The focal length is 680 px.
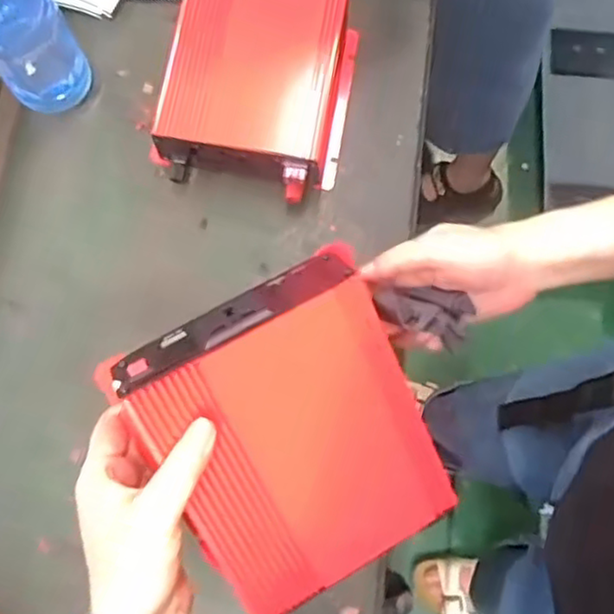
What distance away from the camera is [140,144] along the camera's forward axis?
61.4 cm

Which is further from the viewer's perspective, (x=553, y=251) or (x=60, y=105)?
(x=60, y=105)

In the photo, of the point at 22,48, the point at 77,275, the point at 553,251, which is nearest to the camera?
the point at 553,251

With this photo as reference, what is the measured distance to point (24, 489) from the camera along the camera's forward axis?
0.56m

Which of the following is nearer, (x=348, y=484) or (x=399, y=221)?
(x=348, y=484)

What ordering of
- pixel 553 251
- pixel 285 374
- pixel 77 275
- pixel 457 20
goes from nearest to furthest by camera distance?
pixel 285 374 < pixel 553 251 < pixel 77 275 < pixel 457 20

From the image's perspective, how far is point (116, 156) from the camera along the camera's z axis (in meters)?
0.61

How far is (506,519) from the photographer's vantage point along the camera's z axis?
4.223ft

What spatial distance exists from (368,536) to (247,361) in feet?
0.46

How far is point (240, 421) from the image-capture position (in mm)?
374

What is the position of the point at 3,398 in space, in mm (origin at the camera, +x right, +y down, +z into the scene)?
(-246, 73, 566)

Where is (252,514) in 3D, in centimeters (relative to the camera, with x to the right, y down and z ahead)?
(-3.1, 11.6, 39.2)

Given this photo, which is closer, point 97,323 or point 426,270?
point 426,270

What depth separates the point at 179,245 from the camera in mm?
596

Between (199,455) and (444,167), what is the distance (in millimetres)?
1003

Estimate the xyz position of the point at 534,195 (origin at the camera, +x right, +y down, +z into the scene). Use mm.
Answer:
(463, -229, 1363)

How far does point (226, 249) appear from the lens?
1.965 ft

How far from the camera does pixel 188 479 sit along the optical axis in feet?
1.17

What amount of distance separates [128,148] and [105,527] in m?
0.36

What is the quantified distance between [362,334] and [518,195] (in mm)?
1106

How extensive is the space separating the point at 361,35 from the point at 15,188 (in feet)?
1.13

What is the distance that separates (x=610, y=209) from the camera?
41.2 centimetres

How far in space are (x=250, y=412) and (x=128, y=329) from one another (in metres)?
0.24
